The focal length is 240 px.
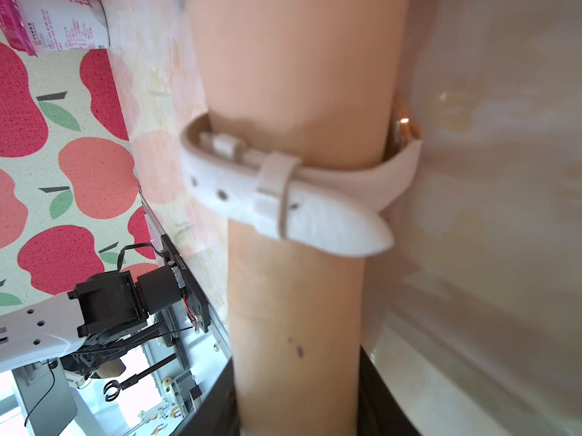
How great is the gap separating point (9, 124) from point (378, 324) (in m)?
0.707

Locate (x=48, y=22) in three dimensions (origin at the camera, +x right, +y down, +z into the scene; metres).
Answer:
(-0.326, -0.246, 0.327)

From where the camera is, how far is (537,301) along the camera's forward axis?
61 mm

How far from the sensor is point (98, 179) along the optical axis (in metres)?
0.579

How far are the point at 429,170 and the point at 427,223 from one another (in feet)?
0.052

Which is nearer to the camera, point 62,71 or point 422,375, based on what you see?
point 422,375

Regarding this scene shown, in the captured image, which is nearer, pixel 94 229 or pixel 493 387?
pixel 493 387

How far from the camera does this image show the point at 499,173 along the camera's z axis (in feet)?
0.194

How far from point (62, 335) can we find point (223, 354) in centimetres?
19.5

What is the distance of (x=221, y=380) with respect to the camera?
0.242ft

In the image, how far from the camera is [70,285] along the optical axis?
0.638 metres

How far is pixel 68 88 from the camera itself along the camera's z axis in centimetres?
48.7

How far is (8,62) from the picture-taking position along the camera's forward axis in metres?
0.430

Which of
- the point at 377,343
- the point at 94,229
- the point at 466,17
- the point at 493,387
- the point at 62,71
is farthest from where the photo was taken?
the point at 94,229

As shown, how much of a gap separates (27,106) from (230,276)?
0.671m

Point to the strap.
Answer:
(331, 217)

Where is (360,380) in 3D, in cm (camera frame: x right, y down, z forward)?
(2.1, 4.6, 7.4)

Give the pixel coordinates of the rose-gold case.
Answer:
(403, 128)

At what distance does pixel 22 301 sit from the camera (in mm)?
586
